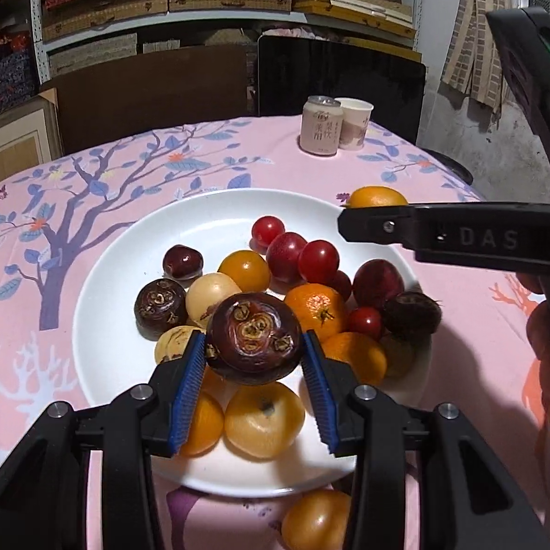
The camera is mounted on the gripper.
required jaw opening for the dark brown-purple fruit at <182, 262> - 3.2 centimeters
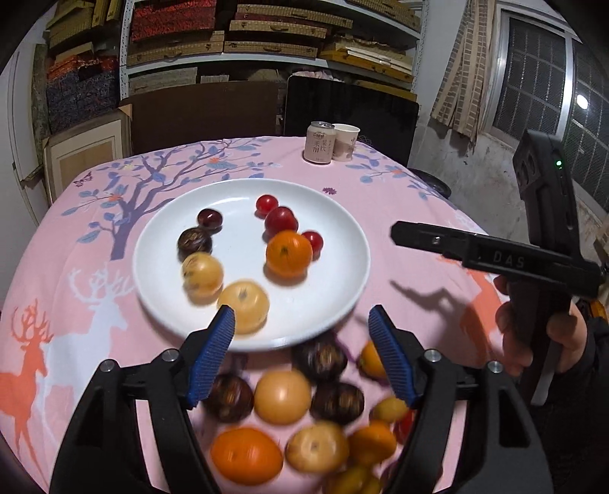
required jaw opening for the large orange at <288, 249> - 4.4 centimeters
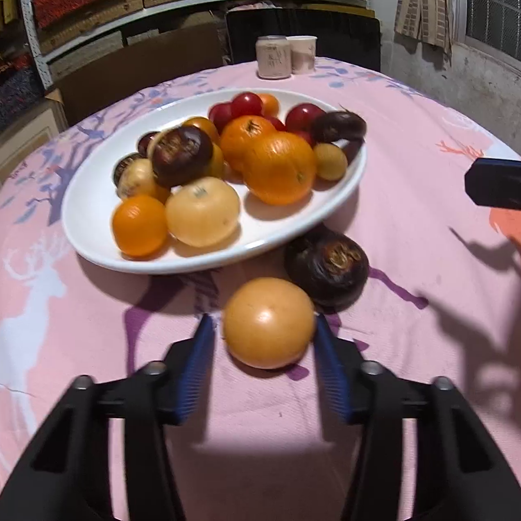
required jaw opening for the round tan-yellow fruit at <203, 213> - 4.3 centimeters
